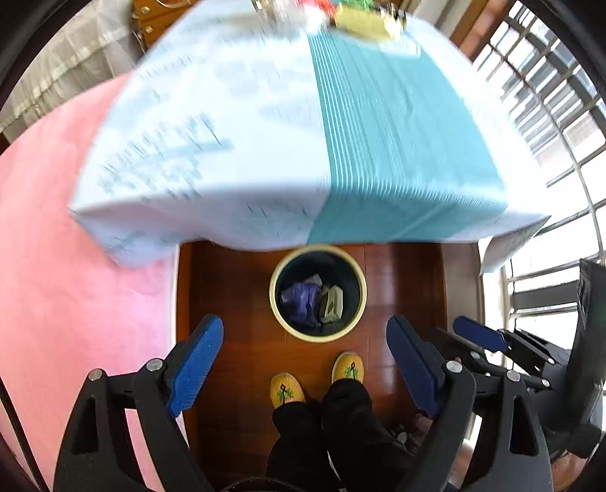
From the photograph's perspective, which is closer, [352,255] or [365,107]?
[365,107]

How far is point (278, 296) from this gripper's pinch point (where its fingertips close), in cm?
53.9

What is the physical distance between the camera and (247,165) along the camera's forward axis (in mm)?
160

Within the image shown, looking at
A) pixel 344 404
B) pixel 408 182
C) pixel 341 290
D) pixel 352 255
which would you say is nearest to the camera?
pixel 408 182

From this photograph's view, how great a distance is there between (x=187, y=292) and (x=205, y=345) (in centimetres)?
57.6

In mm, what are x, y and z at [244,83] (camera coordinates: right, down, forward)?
(-57, -172, 181)

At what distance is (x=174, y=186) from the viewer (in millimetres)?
151

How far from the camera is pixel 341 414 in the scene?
51.5cm

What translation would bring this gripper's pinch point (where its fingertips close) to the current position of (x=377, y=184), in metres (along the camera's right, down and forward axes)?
(0.059, -0.090, 0.039)

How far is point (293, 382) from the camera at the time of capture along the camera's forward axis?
70.2cm

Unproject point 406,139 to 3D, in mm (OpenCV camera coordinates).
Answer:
(99, -110, 185)

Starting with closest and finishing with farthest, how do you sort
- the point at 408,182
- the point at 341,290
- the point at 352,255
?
the point at 408,182
the point at 341,290
the point at 352,255

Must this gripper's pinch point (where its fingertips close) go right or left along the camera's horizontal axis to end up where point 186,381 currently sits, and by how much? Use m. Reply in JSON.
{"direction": "left", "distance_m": 0.043}

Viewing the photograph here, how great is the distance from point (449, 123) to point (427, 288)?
0.796 metres

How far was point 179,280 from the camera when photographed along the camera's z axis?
0.526 metres

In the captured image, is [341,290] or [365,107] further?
[341,290]

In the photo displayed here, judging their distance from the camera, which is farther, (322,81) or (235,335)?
(235,335)

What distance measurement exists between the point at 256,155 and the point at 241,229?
8.2 cm

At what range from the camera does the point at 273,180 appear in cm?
16.0

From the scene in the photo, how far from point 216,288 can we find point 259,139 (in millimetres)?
693

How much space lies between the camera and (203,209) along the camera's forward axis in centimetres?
17.1

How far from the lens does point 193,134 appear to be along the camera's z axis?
0.162m

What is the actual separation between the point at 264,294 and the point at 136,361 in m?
0.524

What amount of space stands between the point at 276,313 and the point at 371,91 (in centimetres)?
48.2

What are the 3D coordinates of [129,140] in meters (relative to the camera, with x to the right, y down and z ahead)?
(-0.165, -0.110, 0.156)

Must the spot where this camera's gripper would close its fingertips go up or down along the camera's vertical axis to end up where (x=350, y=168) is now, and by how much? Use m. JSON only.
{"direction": "up", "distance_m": 0.102}

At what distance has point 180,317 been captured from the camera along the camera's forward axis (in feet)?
1.725
